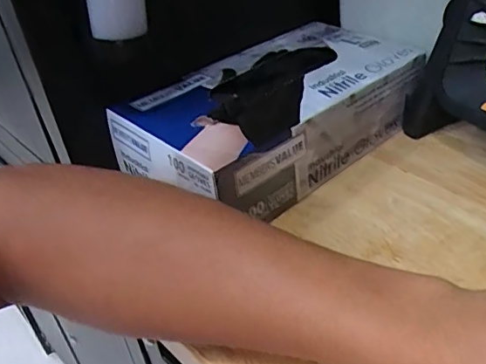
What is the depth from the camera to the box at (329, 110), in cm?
39.2
